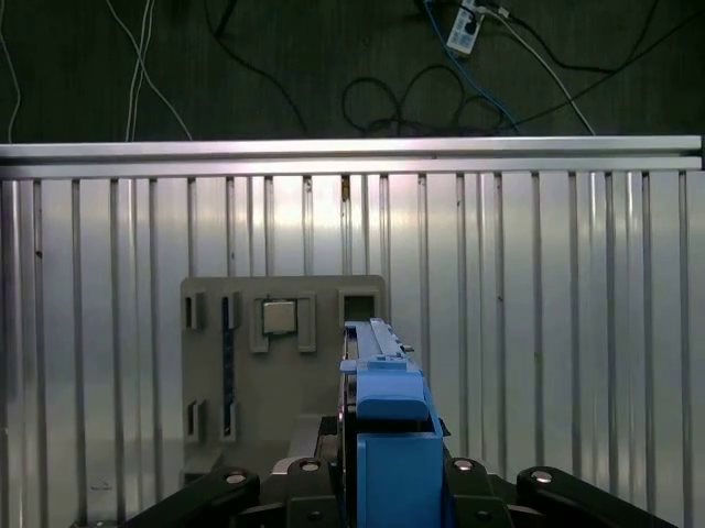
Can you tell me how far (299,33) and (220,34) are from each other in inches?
9.14

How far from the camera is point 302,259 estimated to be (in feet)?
1.490

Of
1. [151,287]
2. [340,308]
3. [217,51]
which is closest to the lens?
[340,308]

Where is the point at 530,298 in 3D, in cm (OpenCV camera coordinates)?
(19.0, 3.1, 46.0)

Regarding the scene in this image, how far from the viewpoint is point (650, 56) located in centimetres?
132.1

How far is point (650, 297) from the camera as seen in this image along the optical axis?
0.462 meters

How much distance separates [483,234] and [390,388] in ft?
1.221

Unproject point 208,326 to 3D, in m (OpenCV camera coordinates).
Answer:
(-0.143, 0.058, 0.442)

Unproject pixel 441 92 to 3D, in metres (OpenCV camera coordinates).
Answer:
(0.272, -0.527, 1.301)

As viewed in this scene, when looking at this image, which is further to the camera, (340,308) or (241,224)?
(241,224)

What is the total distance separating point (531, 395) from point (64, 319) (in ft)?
1.624

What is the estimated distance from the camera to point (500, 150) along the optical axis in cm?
45.7

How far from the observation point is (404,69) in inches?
51.03

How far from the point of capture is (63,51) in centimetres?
129.0

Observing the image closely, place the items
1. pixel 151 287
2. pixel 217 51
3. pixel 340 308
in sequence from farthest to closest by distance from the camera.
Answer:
pixel 217 51 → pixel 151 287 → pixel 340 308

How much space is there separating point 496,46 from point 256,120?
75.4 cm

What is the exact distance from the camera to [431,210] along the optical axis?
18.04 inches

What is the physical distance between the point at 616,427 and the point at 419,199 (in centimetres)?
32.2

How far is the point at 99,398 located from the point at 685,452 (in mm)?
621

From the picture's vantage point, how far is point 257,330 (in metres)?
0.436

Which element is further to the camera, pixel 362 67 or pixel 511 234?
pixel 362 67

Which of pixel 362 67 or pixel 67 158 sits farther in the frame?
pixel 362 67

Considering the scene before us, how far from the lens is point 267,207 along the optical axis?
0.457m
